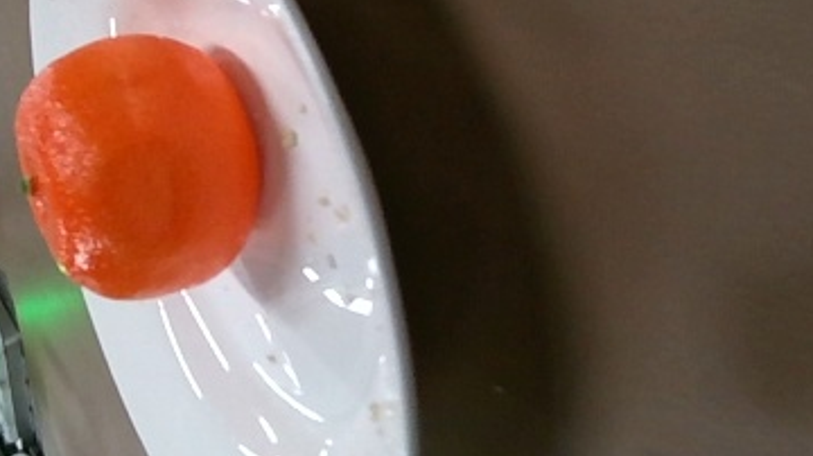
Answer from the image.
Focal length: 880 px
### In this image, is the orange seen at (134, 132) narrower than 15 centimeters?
Yes.

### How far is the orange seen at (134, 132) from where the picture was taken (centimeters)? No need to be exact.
22

